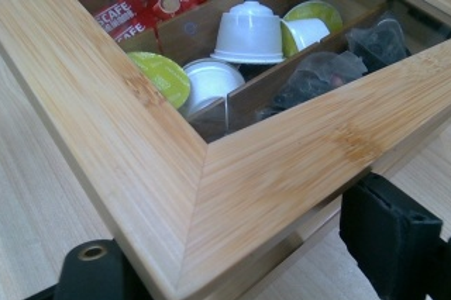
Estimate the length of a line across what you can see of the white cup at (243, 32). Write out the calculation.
True size ≈ 3.9 cm
Edges: (219, 32), (279, 32)
Apparent size = 279 − 219 = 60 px
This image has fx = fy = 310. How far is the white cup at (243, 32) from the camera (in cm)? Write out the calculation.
Distance from the camera = focal length × true size ÷ apparent size = 310 × 3.9 ÷ 60 = 20.1 cm
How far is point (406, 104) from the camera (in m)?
0.097
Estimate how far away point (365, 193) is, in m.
0.081
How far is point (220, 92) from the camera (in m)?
0.177
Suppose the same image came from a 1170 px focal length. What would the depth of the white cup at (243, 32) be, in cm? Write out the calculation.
Distance from the camera = focal length × true size ÷ apparent size = 1170 × 3.9 ÷ 60 = 76.0 cm
